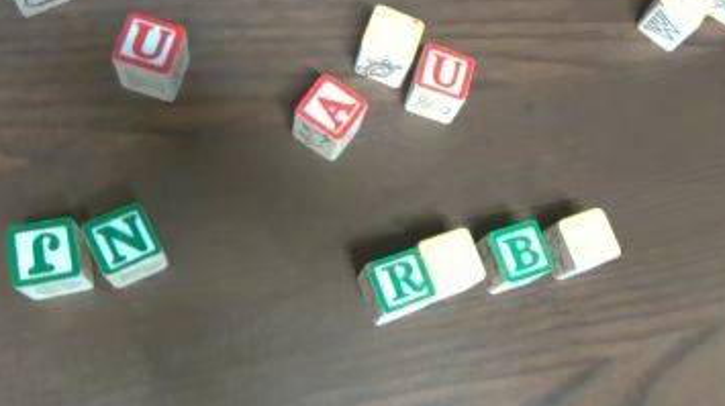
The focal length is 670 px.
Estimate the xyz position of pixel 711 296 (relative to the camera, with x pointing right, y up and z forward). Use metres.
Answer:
(0.218, -0.058, 0.399)

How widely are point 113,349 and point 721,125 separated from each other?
404 millimetres

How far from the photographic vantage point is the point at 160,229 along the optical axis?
1.172ft

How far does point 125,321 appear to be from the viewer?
0.339m

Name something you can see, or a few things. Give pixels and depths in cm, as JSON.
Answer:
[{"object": "block", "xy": [327, 113], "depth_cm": 36.2}]

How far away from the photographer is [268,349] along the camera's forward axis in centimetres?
34.5

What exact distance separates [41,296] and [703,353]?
0.371 metres

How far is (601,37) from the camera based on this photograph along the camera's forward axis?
1.470ft

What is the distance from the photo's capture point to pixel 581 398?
14.34 inches

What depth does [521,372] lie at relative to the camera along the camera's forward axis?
364 mm

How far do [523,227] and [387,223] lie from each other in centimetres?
7.7

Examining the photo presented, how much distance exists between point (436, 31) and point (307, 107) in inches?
4.55

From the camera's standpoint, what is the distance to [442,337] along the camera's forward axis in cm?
36.3

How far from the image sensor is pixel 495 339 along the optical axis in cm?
36.7

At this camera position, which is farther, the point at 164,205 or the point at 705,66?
the point at 705,66

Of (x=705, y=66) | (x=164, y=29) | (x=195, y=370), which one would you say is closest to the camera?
(x=195, y=370)

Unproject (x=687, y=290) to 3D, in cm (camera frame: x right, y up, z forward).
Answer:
(20.1, -5.4, 39.8)

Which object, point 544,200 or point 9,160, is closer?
point 9,160
